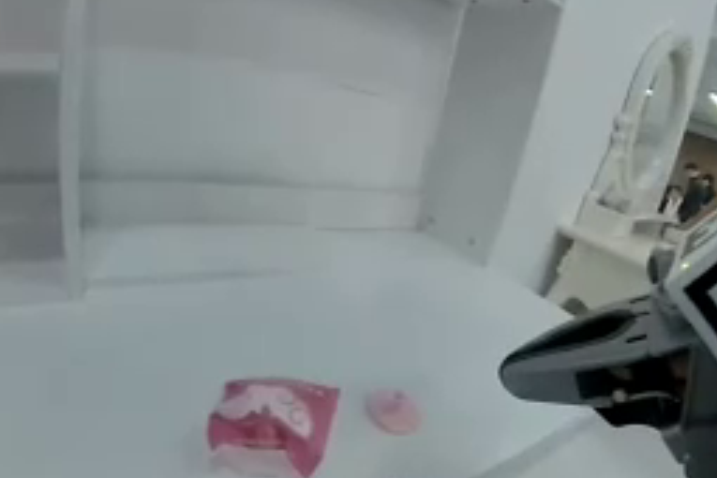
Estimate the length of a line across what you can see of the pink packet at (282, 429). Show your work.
Real size ≈ 9.1 cm
Endpoints: (209, 414), (330, 439)
Apparent size = √((330 - 209)² + (439 - 414)²) = 124 px
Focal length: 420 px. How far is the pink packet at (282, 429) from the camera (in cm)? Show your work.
Distance from the camera = focal length × real size / apparent size = 420 × 9.1 / 124 = 30.8 cm
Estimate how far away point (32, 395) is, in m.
0.290
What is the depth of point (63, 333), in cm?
36.9
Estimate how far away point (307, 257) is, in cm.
68.0
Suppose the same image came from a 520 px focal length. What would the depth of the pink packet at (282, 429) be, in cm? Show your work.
Distance from the camera = focal length × real size / apparent size = 520 × 9.1 / 124 = 38.2 cm
